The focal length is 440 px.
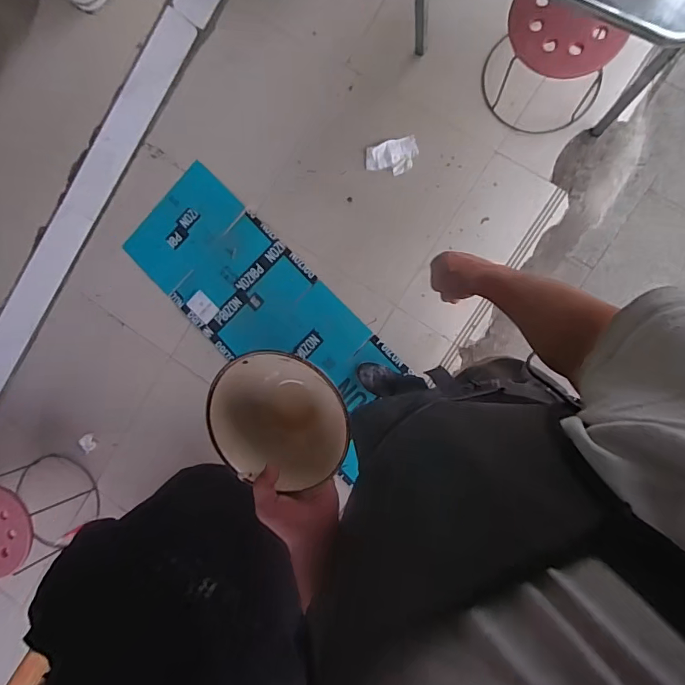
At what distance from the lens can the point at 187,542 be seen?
83.0cm

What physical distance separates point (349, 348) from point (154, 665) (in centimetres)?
99.2

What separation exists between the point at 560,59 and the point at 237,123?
1.031 m

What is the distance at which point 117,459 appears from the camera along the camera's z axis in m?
1.679

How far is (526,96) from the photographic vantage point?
1374 mm

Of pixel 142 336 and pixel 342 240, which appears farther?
pixel 142 336

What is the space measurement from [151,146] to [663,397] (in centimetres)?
178.0

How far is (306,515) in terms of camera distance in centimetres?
51.8

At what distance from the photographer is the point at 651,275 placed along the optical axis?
1.377 metres

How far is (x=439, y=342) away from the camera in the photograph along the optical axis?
145.9 centimetres

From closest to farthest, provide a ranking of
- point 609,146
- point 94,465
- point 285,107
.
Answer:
point 609,146 < point 285,107 < point 94,465

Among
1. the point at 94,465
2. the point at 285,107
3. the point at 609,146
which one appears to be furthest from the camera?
the point at 94,465

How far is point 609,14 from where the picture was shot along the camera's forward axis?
916 mm

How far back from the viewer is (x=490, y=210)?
4.720 feet

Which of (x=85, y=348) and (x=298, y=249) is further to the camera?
(x=85, y=348)

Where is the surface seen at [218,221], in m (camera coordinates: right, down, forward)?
(-0.447, -0.435, 1.584)

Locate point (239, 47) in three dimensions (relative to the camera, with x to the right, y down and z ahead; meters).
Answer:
(-0.367, -1.047, 1.562)

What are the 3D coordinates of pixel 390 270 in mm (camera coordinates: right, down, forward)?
(162, -245, 1496)

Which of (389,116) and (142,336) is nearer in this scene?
(389,116)

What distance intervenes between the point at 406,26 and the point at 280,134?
545 mm

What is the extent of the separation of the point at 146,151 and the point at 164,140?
79 millimetres

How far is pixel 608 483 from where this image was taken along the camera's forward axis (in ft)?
0.700

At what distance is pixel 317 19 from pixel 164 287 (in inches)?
42.51
